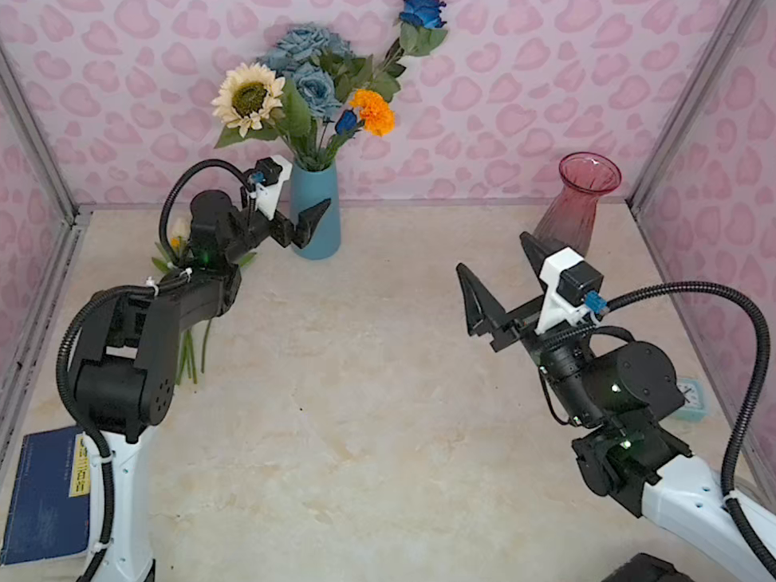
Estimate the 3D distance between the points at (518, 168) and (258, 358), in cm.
65.4
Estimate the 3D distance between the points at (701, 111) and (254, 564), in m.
1.056
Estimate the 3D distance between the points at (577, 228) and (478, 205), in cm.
23.9
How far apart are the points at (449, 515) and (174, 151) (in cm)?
79.7
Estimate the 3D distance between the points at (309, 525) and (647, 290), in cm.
55.5
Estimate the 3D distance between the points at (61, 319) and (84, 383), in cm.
52.7
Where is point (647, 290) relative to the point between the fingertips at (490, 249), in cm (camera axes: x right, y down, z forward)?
9.7, 3.8, -14.8
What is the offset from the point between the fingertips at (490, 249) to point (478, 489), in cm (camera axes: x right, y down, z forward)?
3.6, 34.9, 19.5
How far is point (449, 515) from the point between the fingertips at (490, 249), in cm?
41.1
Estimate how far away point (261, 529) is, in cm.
83.5
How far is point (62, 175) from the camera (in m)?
1.191
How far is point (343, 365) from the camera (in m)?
0.999
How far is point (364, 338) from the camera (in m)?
1.038
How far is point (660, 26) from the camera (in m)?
0.980
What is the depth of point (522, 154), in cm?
116.7
